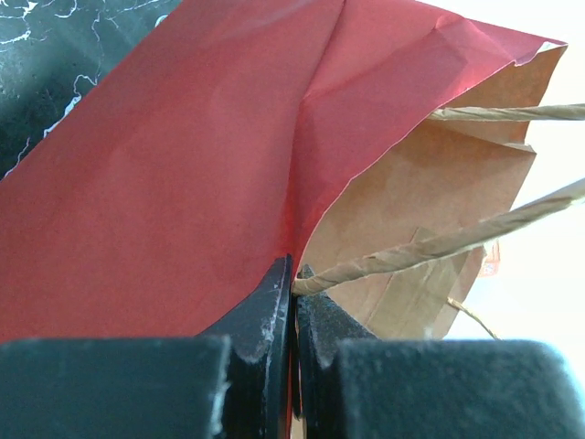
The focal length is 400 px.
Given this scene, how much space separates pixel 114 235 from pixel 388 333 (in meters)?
0.163

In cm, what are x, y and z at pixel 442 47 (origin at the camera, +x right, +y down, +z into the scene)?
(6.3, -7.2, 16.4)

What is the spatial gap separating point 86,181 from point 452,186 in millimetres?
198

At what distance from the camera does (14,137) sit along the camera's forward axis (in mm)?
309

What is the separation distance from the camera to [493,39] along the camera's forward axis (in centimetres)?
16.6

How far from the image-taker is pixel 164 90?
0.641 ft

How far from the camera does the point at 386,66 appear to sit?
6.63 inches

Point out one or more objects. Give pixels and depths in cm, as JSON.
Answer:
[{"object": "twisted paper handle", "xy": [503, 224], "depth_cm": 10.0}]

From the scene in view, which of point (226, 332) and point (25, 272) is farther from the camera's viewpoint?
point (25, 272)

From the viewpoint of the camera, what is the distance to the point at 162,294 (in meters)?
0.162

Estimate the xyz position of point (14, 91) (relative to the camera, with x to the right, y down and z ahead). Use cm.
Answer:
(-21.8, -10.1, 31.0)

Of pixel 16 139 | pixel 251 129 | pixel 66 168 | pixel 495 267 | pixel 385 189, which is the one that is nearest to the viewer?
pixel 251 129

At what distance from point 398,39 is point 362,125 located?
0.055 m

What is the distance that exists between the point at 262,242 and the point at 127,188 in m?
0.071

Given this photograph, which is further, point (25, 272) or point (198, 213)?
point (25, 272)

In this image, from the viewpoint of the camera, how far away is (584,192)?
96 mm

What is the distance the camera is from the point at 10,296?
7.43 inches

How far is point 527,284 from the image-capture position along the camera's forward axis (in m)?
0.831
